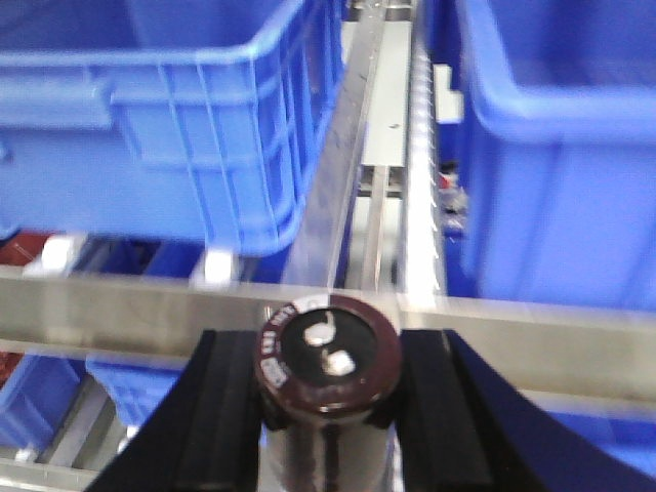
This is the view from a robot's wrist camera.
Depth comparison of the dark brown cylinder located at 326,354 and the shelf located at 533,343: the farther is the shelf.
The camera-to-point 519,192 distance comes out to 0.30 m.
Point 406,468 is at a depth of 0.10 m.
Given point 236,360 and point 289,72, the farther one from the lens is point 289,72.
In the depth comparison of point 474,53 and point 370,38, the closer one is point 474,53.
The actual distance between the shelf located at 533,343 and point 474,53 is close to 0.20 m.
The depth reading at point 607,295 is 0.34 m.
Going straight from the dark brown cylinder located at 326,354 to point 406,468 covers 0.03 m.
